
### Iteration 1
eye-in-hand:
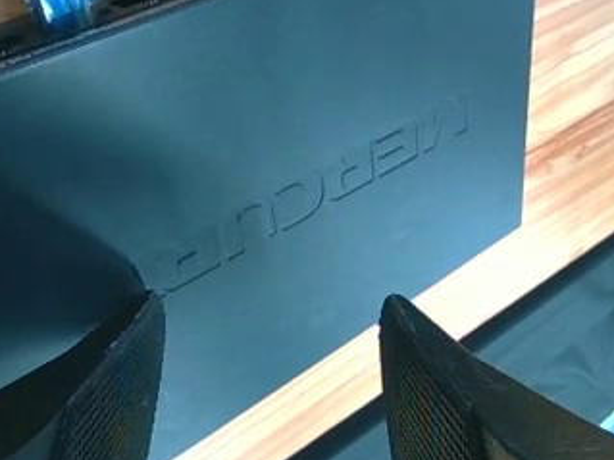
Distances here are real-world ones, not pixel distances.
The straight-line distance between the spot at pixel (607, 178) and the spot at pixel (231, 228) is 207 millimetres.
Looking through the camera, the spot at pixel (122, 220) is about 137 millimetres away.
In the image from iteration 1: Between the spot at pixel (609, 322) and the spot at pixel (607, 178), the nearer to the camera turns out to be the spot at pixel (607, 178).

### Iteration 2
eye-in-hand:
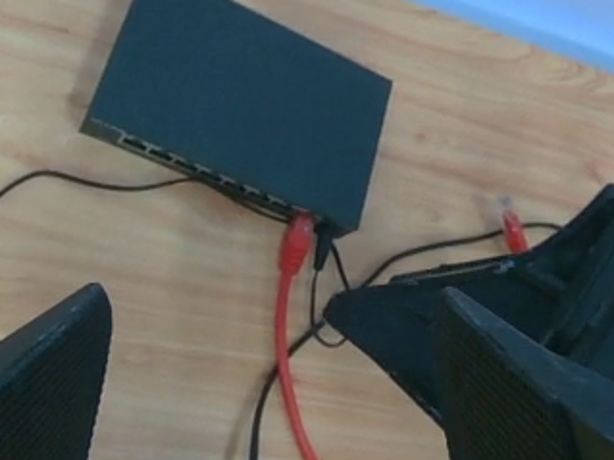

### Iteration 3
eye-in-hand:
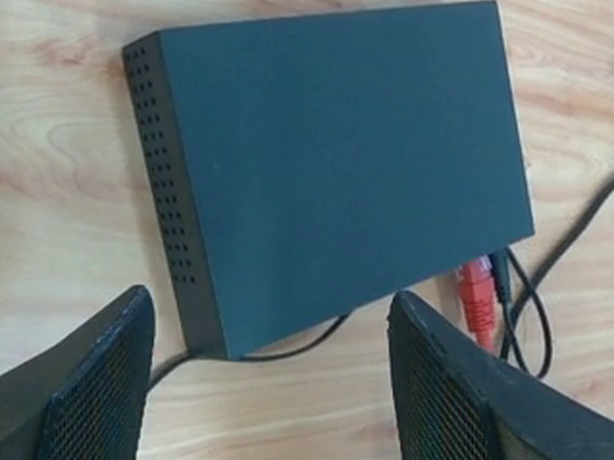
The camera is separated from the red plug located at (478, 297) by 309 millimetres.

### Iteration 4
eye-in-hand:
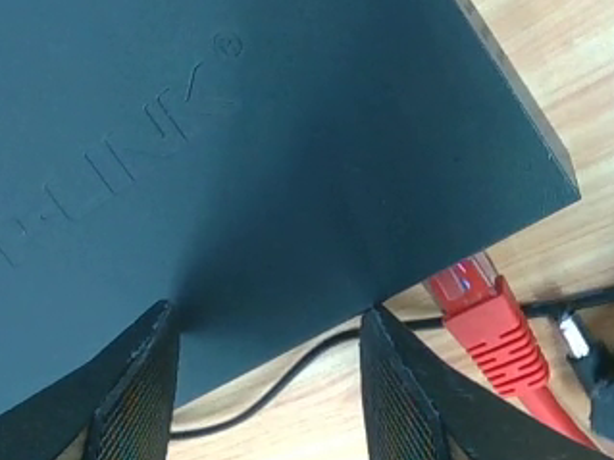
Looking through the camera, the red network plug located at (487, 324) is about 146 millimetres away.
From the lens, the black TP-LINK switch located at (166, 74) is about 132 millimetres away.
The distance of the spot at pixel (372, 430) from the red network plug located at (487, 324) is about 32 millimetres.
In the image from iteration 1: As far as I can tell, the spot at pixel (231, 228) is 155 millimetres from the camera.
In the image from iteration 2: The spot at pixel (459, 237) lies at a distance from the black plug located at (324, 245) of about 107 millimetres.
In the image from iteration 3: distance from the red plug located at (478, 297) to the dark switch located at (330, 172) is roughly 98 millimetres
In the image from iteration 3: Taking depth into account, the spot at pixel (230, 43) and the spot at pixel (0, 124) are 71 millimetres apart.
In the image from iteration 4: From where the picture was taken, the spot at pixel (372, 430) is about 132 millimetres away.
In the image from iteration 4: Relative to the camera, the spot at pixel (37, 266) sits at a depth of 155 millimetres.
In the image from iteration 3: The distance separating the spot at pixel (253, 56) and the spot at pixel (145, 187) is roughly 53 millimetres.
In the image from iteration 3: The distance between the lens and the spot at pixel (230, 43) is 225 millimetres.
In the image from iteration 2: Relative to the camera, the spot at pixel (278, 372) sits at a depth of 400 millimetres.
